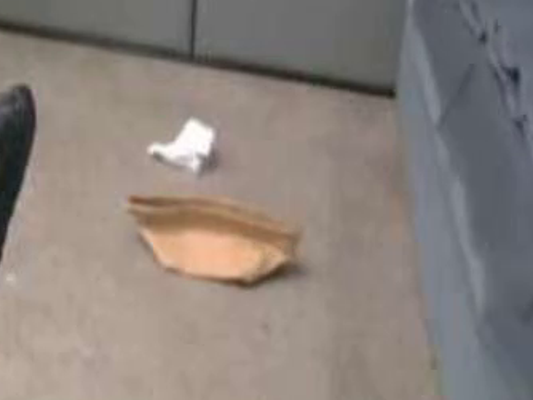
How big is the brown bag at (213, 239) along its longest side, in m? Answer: 0.197 m
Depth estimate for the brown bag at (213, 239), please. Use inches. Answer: 38.2 in
